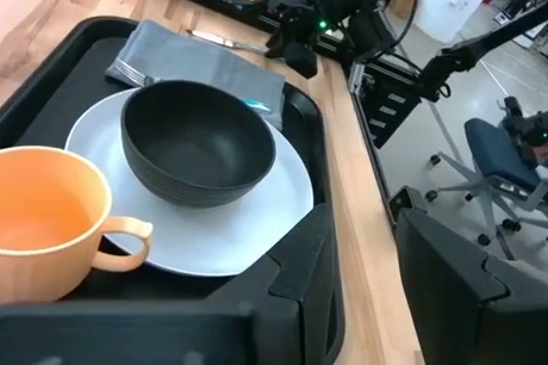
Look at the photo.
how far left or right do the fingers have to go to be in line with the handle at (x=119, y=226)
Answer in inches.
Left 6.6 in
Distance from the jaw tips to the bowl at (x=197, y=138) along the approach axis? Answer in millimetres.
328 mm
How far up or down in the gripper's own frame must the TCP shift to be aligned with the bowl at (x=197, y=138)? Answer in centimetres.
Down 8.0 cm
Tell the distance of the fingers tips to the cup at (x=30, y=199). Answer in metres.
0.306 m
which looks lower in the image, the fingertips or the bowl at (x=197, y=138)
The fingertips
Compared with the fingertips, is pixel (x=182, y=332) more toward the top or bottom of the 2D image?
Bottom
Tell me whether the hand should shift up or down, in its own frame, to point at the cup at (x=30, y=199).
Down
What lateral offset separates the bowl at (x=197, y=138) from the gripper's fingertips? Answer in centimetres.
Left 16.6 cm
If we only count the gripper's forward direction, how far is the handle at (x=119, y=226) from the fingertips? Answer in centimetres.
15.2 cm
